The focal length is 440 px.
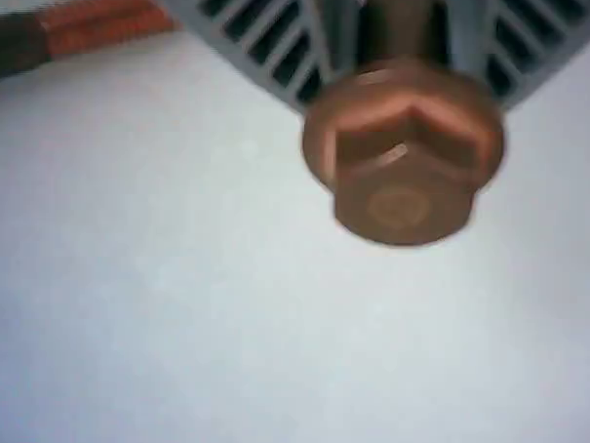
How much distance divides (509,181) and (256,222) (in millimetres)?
102

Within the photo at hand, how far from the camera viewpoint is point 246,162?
180 mm

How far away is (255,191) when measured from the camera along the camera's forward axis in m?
0.184

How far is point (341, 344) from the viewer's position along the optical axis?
211 millimetres

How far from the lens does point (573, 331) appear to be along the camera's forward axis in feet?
0.633

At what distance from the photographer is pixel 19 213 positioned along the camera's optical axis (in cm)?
20.2

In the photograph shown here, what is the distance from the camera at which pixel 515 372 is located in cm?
20.5

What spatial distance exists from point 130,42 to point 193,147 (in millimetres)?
45

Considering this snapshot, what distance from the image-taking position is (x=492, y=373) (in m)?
0.207

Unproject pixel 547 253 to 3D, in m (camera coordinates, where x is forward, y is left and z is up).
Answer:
(0.181, -0.102, -0.013)

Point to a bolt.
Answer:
[403,157]

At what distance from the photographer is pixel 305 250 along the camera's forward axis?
19.3cm

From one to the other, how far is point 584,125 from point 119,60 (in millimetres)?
174

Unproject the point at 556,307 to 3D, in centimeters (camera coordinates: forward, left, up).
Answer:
(19.0, -11.1, -3.7)

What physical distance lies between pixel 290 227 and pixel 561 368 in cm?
13.9
